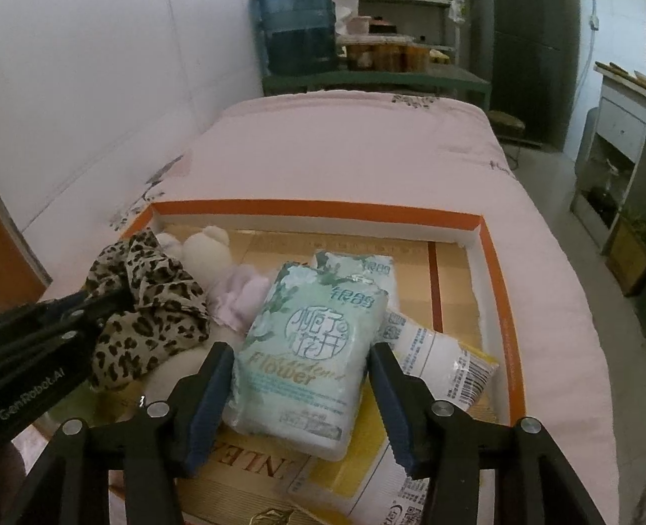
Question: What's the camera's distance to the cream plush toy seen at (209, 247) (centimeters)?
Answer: 18.8

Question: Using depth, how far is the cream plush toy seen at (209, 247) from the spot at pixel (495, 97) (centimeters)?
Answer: 210.8

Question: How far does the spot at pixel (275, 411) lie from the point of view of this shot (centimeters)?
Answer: 10.0

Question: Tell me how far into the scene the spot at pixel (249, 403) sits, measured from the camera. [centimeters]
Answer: 10.3

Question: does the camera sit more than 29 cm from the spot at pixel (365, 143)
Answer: Yes.

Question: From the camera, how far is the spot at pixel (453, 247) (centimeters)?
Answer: 23.1

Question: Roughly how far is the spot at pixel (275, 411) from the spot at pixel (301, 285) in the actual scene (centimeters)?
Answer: 5.6

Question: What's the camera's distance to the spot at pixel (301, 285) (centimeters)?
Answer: 13.4

